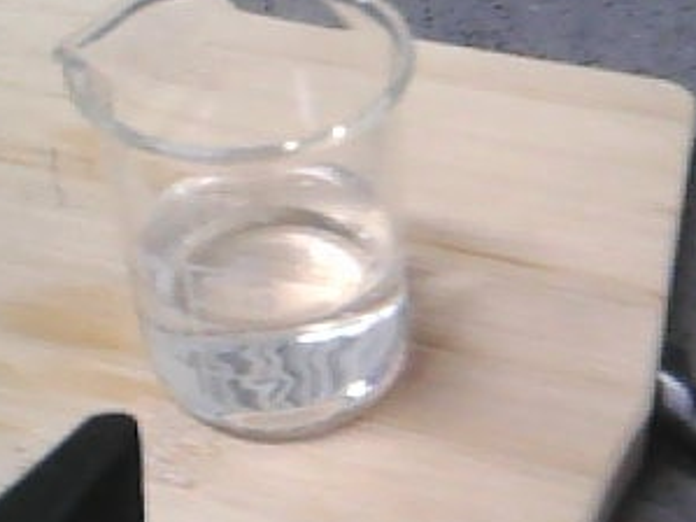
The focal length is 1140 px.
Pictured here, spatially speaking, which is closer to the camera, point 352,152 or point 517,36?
point 352,152

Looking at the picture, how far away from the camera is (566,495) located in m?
0.172

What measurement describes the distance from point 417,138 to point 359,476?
89mm

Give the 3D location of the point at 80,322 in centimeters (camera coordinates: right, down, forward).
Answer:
(-4.6, 1.0, 20.3)

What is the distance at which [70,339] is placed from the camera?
20.0cm

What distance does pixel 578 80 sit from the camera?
0.257 metres

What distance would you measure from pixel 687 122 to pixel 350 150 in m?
0.118

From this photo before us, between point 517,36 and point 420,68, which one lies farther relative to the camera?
point 517,36

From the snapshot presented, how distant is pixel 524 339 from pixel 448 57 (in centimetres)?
9.3

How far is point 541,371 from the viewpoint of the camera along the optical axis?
190mm

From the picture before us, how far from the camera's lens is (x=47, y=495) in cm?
9.8

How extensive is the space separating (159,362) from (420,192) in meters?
0.069

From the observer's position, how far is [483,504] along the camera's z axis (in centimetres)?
17.1

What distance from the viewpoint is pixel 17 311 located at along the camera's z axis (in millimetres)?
205

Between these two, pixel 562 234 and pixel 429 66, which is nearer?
pixel 562 234

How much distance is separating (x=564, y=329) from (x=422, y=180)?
4.9 centimetres

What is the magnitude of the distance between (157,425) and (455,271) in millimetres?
60

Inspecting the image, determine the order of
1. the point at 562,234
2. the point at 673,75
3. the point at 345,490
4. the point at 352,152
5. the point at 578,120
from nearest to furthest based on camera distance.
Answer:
the point at 352,152
the point at 345,490
the point at 562,234
the point at 578,120
the point at 673,75

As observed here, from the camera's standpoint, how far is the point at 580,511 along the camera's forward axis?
0.170m

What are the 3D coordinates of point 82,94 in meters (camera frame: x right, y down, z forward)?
(-0.035, -0.022, 0.156)

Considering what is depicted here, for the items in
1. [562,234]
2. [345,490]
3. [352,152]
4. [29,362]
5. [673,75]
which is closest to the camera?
[352,152]

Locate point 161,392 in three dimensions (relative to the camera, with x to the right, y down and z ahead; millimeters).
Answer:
(-30, 21, 191)

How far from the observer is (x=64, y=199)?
0.751 feet
